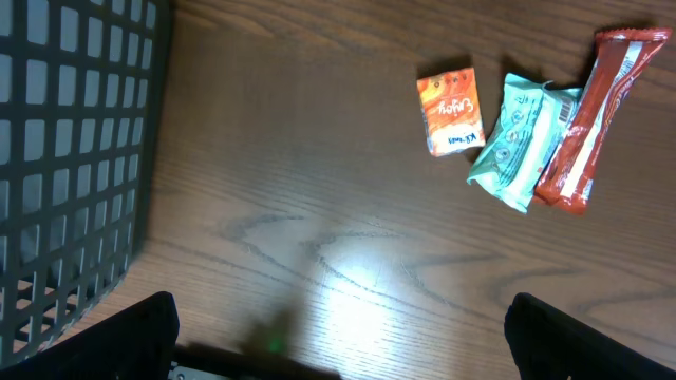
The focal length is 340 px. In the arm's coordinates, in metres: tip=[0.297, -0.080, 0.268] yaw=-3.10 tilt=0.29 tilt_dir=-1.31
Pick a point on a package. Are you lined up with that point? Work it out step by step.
Package: at (447, 90)
Going straight down, the gripper lands at: (356, 177)
Gap right in the picture ≈ 0.083 m
Gap up in the picture ≈ 0.087 m
Picture right, in the arm's axes = (cos(yaw), sin(yaw)) = (cos(-3.10), sin(-3.10)) = (-0.999, -0.042)
Picture up, in the arm's axes = (-sin(yaw), cos(yaw)) = (0.042, -0.999)
Move = gap right × picture right + gap up × picture up = 0.083 × (-0.999, -0.042) + 0.087 × (0.042, -0.999) = (-0.079, -0.090) m
New position = tip + move = (0.297, -0.080) + (-0.079, -0.090) = (0.218, -0.170) m
Length of the move = √((-0.079)² + (-0.090)²) = 0.120 m
Lined up (within 0.02 m)? 0.120 ≥ 0.02, so no
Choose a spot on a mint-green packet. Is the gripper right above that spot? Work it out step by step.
Mint-green packet: at (539, 110)
Going straight down, the gripper lands at: (356, 177)
Gap right in the picture ≈ 0.162 m
Gap up in the picture ≈ 0.069 m
Picture right, in the arm's axes = (cos(yaw), sin(yaw)) = (cos(-3.10), sin(-3.10)) = (-0.999, -0.042)
Picture up, in the arm's axes = (-sin(yaw), cos(yaw)) = (0.042, -0.999)
Move = gap right × picture right + gap up × picture up = 0.162 × (-0.999, -0.042) + 0.069 × (0.042, -0.999) = (-0.159, -0.076) m
New position = tip + move = (0.297, -0.080) + (-0.159, -0.076) = (0.138, -0.156) m
Length of the move = √((-0.159)² + (-0.076)²) = 0.176 m
Lined up (within 0.02 m)? 0.176 ≥ 0.02, so no
